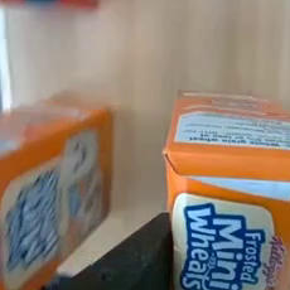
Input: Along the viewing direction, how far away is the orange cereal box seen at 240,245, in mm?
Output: 79
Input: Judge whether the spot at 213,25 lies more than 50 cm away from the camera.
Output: No.
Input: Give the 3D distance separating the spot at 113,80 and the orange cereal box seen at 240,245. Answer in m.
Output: 0.174
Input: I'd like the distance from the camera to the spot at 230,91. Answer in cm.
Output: 21.9
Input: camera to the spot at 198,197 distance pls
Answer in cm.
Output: 7.9
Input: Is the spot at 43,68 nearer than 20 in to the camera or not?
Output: Yes.
